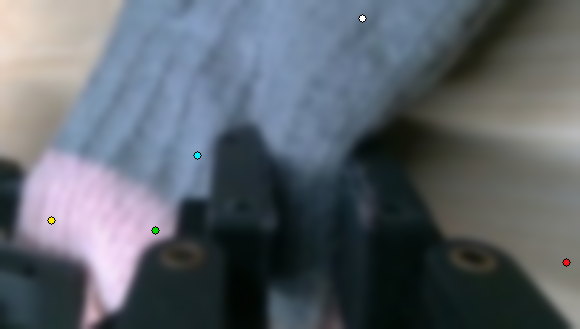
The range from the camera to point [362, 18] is 93mm.
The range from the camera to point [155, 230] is 105mm.
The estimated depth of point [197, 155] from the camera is 108mm.
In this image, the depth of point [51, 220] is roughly 118mm.
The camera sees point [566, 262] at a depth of 101mm.
